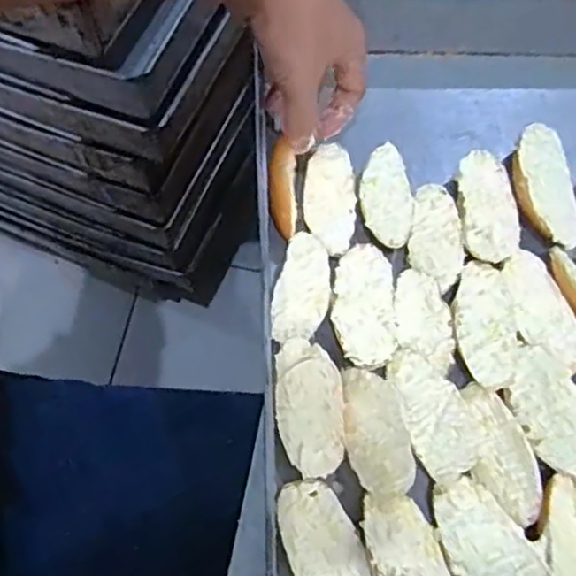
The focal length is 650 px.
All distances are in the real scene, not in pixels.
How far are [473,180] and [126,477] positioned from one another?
0.329 metres

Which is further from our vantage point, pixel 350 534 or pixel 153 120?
pixel 153 120

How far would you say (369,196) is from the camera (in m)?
0.452

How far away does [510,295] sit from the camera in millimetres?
434

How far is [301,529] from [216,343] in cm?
72.1

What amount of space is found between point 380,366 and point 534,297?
0.117 meters

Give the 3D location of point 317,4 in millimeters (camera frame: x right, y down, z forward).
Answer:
(17, -164, 377)

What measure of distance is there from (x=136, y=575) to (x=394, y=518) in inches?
8.13

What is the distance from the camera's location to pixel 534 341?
0.423 meters

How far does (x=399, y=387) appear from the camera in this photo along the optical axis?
0.404 metres

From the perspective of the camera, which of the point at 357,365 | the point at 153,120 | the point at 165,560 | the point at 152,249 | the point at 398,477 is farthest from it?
the point at 152,249

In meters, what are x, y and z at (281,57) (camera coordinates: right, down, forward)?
(-0.004, -0.136, 0.381)

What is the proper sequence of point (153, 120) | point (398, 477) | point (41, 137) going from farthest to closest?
point (41, 137) → point (153, 120) → point (398, 477)

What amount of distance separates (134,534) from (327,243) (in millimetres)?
251

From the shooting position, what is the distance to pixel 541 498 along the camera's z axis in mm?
375

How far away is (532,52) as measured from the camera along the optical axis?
52.9 cm

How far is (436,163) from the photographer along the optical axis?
49.7 centimetres

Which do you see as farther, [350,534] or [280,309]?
[280,309]

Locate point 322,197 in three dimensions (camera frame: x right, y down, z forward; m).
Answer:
(0.024, -0.063, 0.450)

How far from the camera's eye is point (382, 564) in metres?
0.359

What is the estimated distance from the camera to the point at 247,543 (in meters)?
0.383

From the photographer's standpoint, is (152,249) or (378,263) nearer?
(378,263)

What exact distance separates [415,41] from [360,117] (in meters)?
0.077
